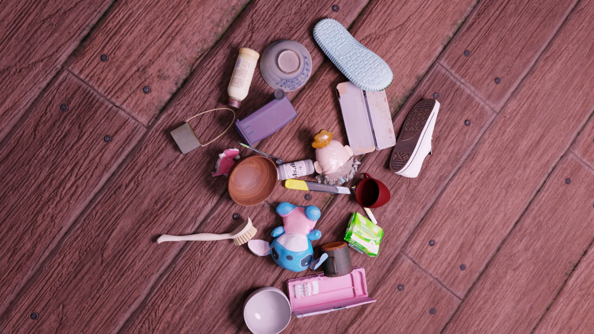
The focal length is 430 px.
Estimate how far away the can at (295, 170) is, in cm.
120.3
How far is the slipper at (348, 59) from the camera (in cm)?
120.7
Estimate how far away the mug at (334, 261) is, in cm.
119.9
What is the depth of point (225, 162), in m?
1.143
